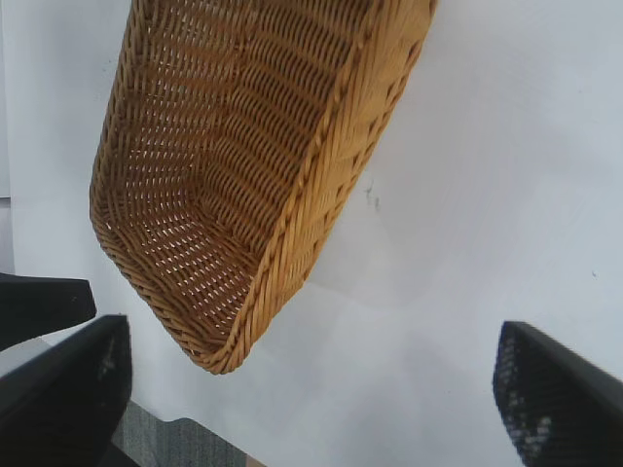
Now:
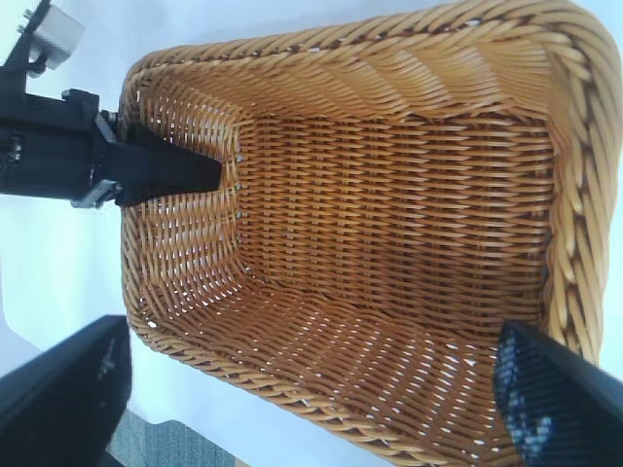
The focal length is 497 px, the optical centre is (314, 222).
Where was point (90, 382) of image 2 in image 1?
on the gripper
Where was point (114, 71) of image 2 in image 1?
hidden
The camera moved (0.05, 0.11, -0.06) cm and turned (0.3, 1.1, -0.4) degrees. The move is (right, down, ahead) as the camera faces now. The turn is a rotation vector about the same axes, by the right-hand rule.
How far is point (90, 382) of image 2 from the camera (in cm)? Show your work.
Same point in image 1: it moves with the camera, so can't triangulate
Depth ≈ 10.0 cm
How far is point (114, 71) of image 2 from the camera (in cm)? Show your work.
Same point in image 1: hidden, so can't triangulate
Depth ≈ 46.0 cm
